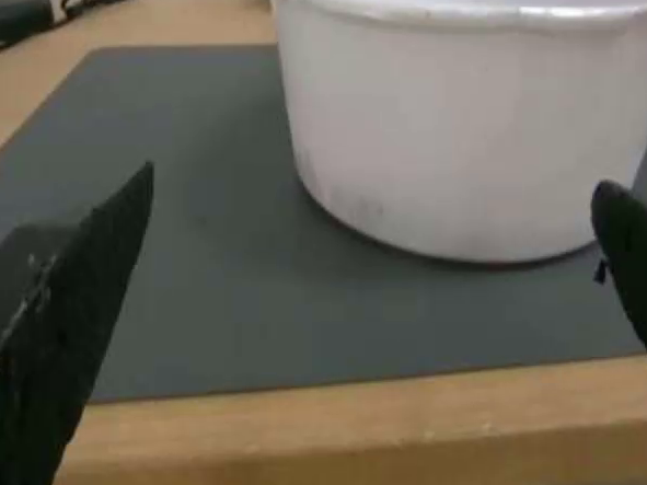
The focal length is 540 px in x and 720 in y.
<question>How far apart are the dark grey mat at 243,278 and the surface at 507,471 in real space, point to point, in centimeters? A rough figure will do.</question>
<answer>12</answer>
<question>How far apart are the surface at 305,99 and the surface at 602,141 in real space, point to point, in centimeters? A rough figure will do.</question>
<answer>13</answer>
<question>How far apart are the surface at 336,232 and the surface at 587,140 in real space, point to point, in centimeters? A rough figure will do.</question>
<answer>12</answer>
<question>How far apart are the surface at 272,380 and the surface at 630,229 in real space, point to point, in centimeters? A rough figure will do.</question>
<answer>13</answer>
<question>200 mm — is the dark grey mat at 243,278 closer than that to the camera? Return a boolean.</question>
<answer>false</answer>
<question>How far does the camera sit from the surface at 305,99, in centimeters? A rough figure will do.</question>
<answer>25</answer>
